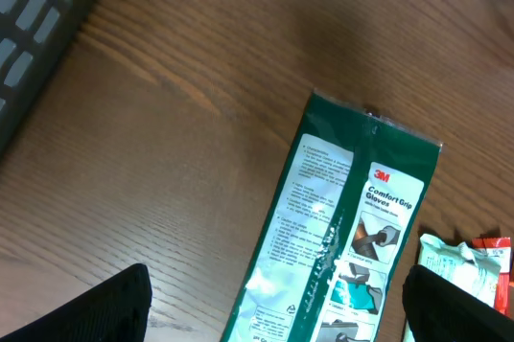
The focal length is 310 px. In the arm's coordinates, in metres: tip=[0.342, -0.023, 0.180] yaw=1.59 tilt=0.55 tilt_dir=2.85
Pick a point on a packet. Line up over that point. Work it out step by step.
Packet: at (339, 240)
Where the gripper would land: (235, 222)
Offset right in the picture ≈ 0.093 m
Offset up in the picture ≈ -0.016 m
Picture right, in the arm's axes = (cos(yaw), sin(yaw)) = (cos(1.59), sin(1.59)) = (-0.019, 1.000)
Picture up, in the arm's axes = (-sin(yaw), cos(yaw)) = (-1.000, -0.019)
Move = offset right · picture right + offset up · picture up = 0.093 · (-0.019, 1.000) + (-0.016) · (-1.000, -0.019) = (0.014, 0.093) m
New position = tip + move = (0.342, -0.023) + (0.014, 0.093) = (0.356, 0.070) m
Length of the move = √(0.014² + 0.093²) = 0.094 m
Lined up to begin with (within 0.02 m)? 0.094 ≥ 0.02, so no
